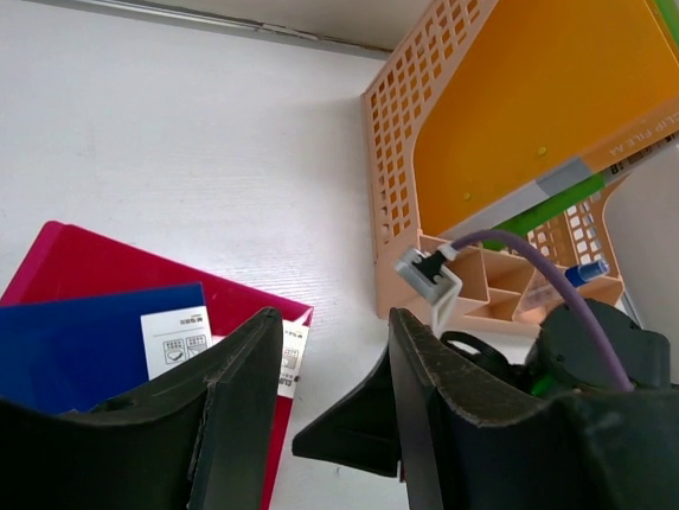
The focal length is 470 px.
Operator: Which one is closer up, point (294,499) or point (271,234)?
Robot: point (294,499)
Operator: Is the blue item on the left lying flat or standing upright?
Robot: The blue item is lying flat.
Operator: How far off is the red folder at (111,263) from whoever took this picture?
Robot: about 38.5 centimeters
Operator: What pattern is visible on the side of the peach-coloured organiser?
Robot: A grid of small square holes
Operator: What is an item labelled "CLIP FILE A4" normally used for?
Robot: It is normally used for holding and organising A4 sheets of paper.
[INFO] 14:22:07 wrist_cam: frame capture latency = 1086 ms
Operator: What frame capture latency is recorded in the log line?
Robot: 1086 ms
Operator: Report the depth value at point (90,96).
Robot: about 44.3 centimeters
